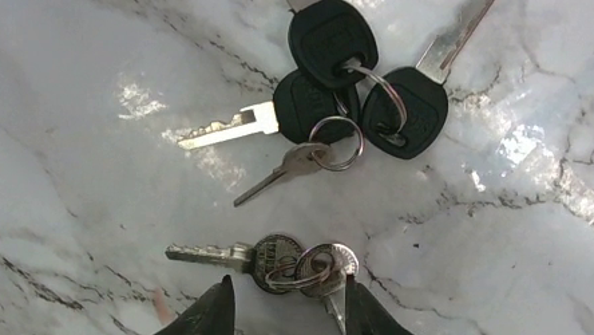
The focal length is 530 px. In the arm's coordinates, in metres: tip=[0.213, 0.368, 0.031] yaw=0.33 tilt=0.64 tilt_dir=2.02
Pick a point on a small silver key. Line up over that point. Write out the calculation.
Small silver key: pixel (299, 162)
Where the gripper would land: (294, 276)
Gap right in the image ≈ 0.003 m
Gap up in the image ≈ 0.036 m
Image right, in the arm's axes = (cos(yaw), sin(yaw)) = (cos(0.33), sin(0.33)) = (0.946, 0.324)
Image up, in the arm's axes = (-sin(yaw), cos(yaw)) = (-0.324, 0.946)
Move = gap right × image right + gap up × image up = 0.003 × (0.946, 0.324) + 0.036 × (-0.324, 0.946) = (-0.009, 0.035) m
Target = tip + move = (0.213, 0.368) + (-0.009, 0.035) = (0.204, 0.403) m
Length of the move = √((-0.009)² + 0.035²) = 0.036 m
Already lined up (within 0.02 m)? 0.036 ≥ 0.02, so no
